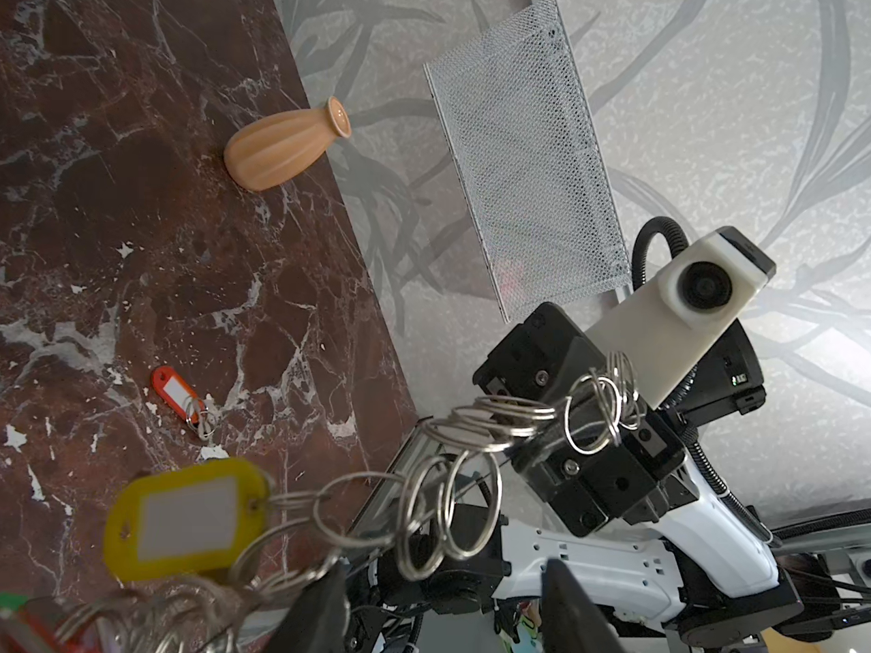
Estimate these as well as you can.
Input: gap between jaw tips and the loose red key at (176, 390) in centimetres?
Output: 32.0
